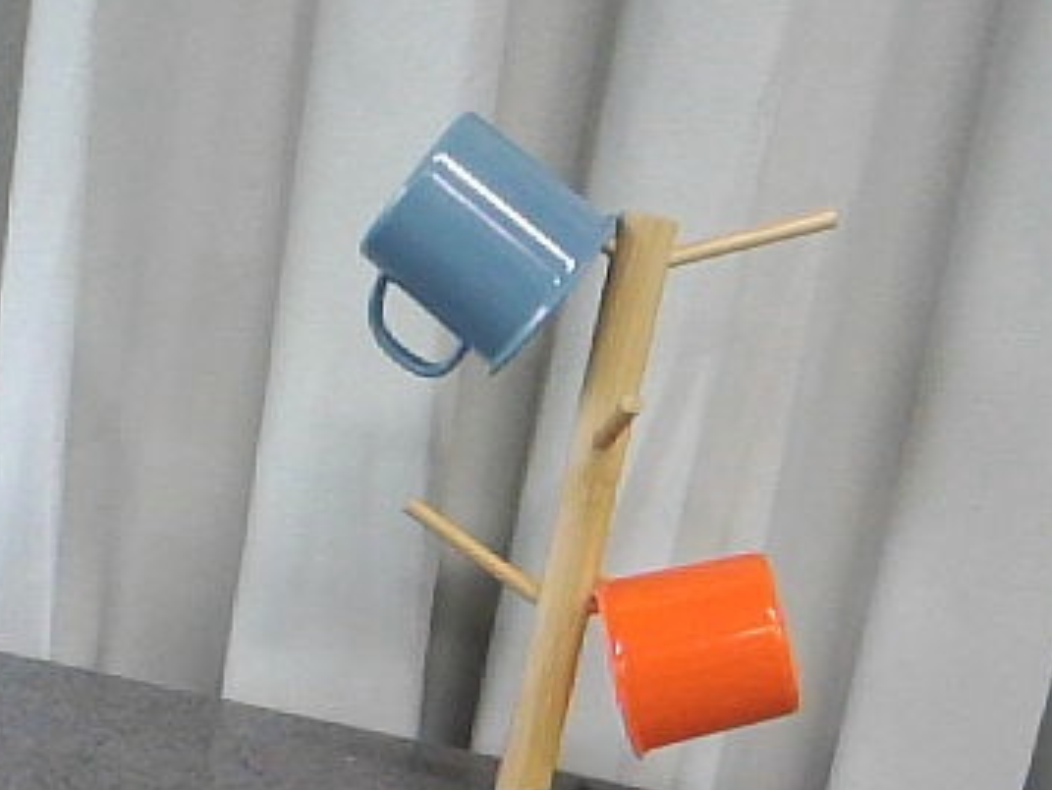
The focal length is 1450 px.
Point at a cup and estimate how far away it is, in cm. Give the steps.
Pixel: (481, 237)
Edges: (390, 200), (543, 321)
Size in pixels = √((543 - 390)² + (321 - 200)²) = 195 px
Real size ≈ 6.7 cm
Distance from the camera = focal length · real size / size in pixels = 1450 · 6.7 / 195 = 49.8 cm
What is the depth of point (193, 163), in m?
0.70
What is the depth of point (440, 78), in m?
0.65
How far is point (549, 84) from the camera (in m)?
0.69
